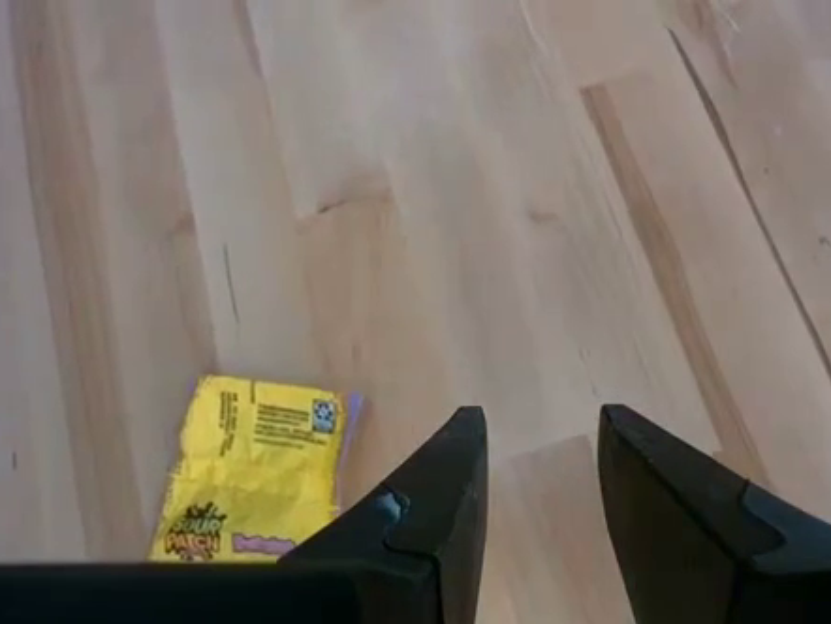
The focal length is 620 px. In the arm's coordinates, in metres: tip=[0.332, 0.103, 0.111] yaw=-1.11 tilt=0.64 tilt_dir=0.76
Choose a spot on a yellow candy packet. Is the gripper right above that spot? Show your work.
Yellow candy packet: at (250, 470)
Where the gripper would land: (599, 464)
Gap right in the picture: about -0.131 m
Gap up in the picture: about -0.002 m
Picture right, in the arm's axes = (cos(yaw), sin(yaw)) = (cos(-1.11), sin(-1.11)) = (0.445, -0.896)
Picture up, in the arm's axes = (-sin(yaw), cos(yaw)) = (0.896, 0.445)
Move = gap right * picture right + gap up * picture up = -0.131 * (0.445, -0.896) + (-0.002) * (0.896, 0.445) = (-0.060, 0.116) m
New position = tip + move = (0.332, 0.103) + (-0.060, 0.116) = (0.272, 0.219) m
Length of the move = sqrt((-0.060)^2 + 0.116^2) = 0.131 m
Lined up (within 0.02 m)? 0.131 >= 0.02, so no
